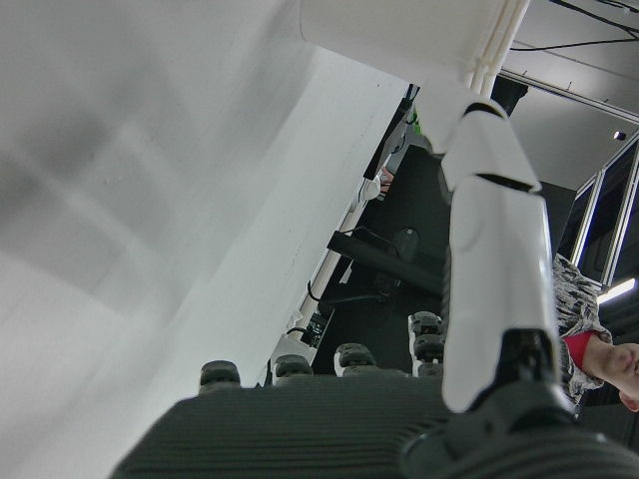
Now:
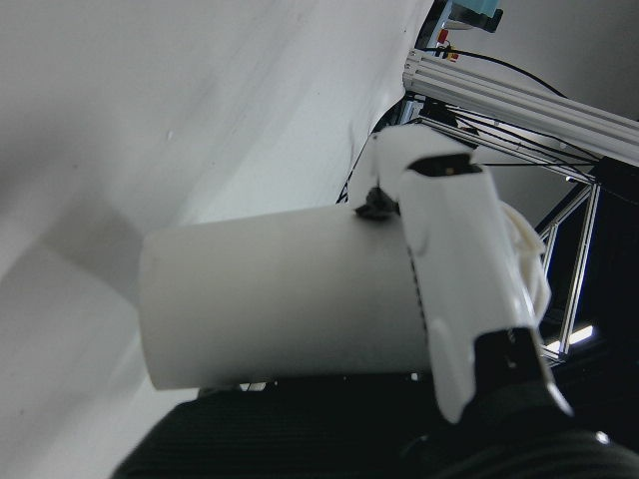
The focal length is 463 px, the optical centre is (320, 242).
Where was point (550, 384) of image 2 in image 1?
on the gripper
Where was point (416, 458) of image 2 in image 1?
on the gripper
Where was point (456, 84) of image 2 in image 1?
out of view
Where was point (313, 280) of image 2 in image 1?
out of view
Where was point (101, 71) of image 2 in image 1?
out of view
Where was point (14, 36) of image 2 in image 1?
out of view
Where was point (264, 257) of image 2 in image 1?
out of view
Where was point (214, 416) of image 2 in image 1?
on the gripper
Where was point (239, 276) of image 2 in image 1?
out of view
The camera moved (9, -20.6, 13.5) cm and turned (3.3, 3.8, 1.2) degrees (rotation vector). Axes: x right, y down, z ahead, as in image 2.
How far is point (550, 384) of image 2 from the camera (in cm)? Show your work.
In image 1: it moves with the camera, so can't triangulate
Depth ≈ 7.5 cm
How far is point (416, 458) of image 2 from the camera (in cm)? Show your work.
In image 1: it moves with the camera, so can't triangulate
Depth ≈ 8.0 cm
